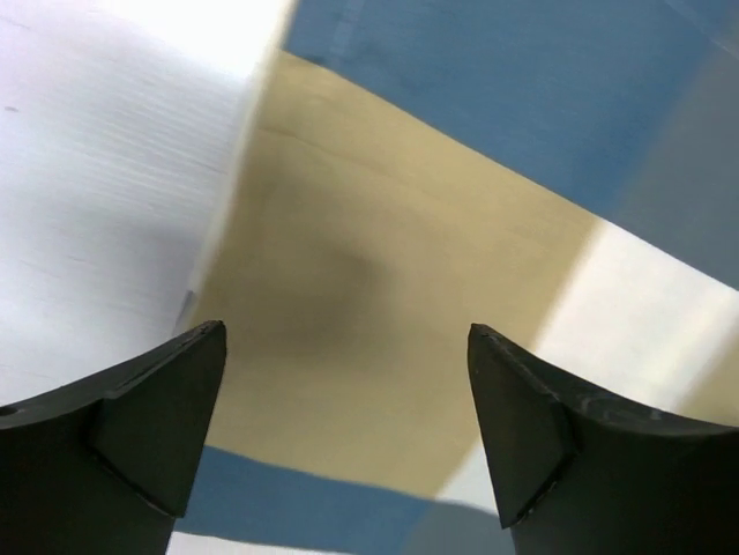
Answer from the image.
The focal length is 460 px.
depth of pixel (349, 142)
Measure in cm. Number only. 18.6
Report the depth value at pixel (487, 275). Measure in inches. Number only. 8.8
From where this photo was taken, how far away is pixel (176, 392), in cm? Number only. 11.1
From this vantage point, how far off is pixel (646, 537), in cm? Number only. 6.0
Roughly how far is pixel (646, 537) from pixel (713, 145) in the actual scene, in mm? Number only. 229
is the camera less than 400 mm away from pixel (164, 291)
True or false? True.
